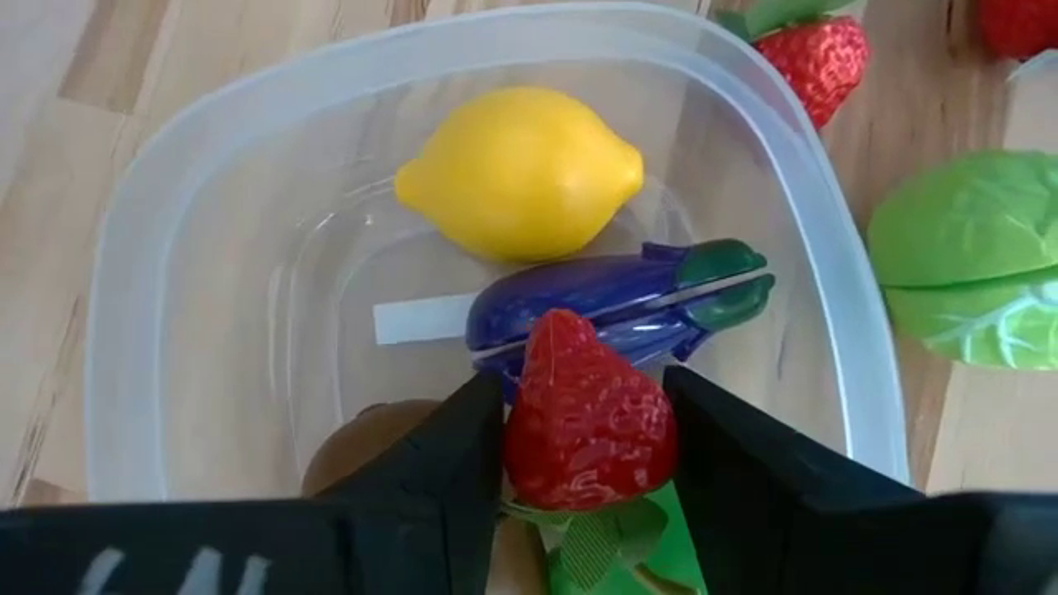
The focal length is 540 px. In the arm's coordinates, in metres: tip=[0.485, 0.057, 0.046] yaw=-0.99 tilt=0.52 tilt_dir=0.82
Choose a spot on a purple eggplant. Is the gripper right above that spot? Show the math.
Purple eggplant: pixel (620, 301)
Where the gripper would land: (590, 391)
Error right in the picture ≈ 0.007 m
Error up in the picture ≈ 0.019 m
Picture right, in the arm's axes = (cos(yaw), sin(yaw)) = (cos(-0.99), sin(-0.99)) = (0.549, -0.836)
Picture up, in the arm's axes = (-sin(yaw), cos(yaw)) = (0.836, 0.549)
Move = error right × picture right + error up × picture up = 0.007 × (0.549, -0.836) + 0.019 × (0.836, 0.549) = (0.020, 0.005) m
Goal = tip + move = (0.485, 0.057) + (0.020, 0.005) = (0.505, 0.062) m
Distance to move = √(0.020² + 0.005²) = 0.021 m
Lined up (within 0.02 m)? 0.021 ≥ 0.02, so no
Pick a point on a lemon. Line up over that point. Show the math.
Lemon: pixel (519, 174)
Where the gripper would land: (590, 391)
Error right in the picture ≈ -0.016 m
Error up in the picture ≈ 0.047 m
Picture right, in the arm's axes = (cos(yaw), sin(yaw)) = (cos(-0.99), sin(-0.99)) = (0.549, -0.836)
Picture up, in the arm's axes = (-sin(yaw), cos(yaw)) = (0.836, 0.549)
Move = error right × picture right + error up × picture up = -0.016 × (0.549, -0.836) + 0.047 × (0.836, 0.549) = (0.031, 0.039) m
Goal = tip + move = (0.485, 0.057) + (0.031, 0.039) = (0.516, 0.096) m
Distance to move = √(0.031² + 0.039²) = 0.050 m
Lined up to begin with (within 0.02 m)? 0.050 ≥ 0.02, so no
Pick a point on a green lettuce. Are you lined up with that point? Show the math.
Green lettuce: pixel (969, 248)
Where the gripper would land: (590, 391)
Error right in the picture ≈ 0.080 m
Error up in the picture ≈ 0.030 m
Picture right, in the arm's axes = (cos(yaw), sin(yaw)) = (cos(-0.99), sin(-0.99)) = (0.549, -0.836)
Picture up, in the arm's axes = (-sin(yaw), cos(yaw)) = (0.836, 0.549)
Move = error right × picture right + error up × picture up = 0.080 × (0.549, -0.836) + 0.030 × (0.836, 0.549) = (0.069, -0.050) m
Goal = tip + move = (0.485, 0.057) + (0.069, -0.050) = (0.554, 0.007) m
Distance to move = √(0.069² + (-0.050)²) = 0.085 m
Lined up (within 0.02 m)? 0.085 ≥ 0.02, so no
